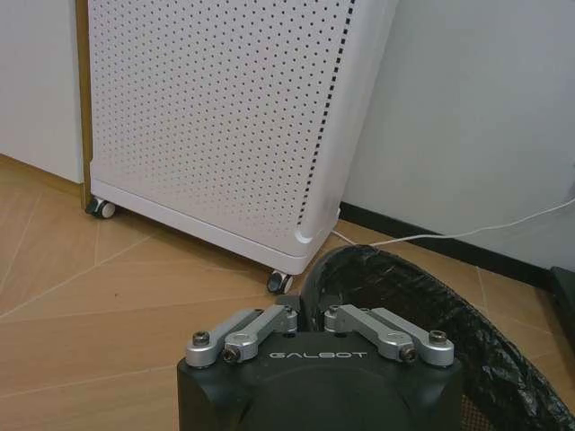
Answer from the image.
checking depth order, the surface at (349, 207) or the surface at (34, 409) nearer the camera?
the surface at (34, 409)
i need the depth for the surface at (535, 49)
846 millimeters
Where along the depth axis is the surface at (558, 171), counting from the camera?
912 millimeters
what is distance of the surface at (217, 75) to the camera
630 millimeters
How much further away from here is the surface at (129, 118) than the surface at (225, 97)?
99 millimeters
